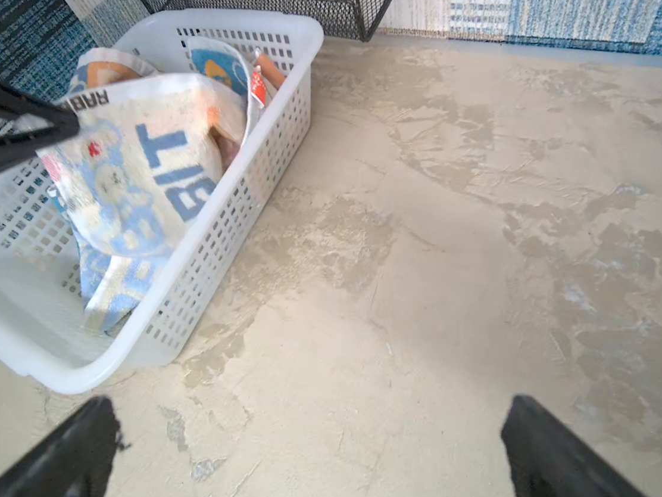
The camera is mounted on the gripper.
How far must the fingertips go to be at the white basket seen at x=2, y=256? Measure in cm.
43.1 centimetres.
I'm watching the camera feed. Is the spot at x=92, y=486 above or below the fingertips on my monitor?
Below.
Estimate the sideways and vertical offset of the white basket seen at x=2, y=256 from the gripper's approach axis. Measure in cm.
30.2 centimetres to the left; 14.2 centimetres down.
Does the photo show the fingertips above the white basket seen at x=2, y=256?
No.
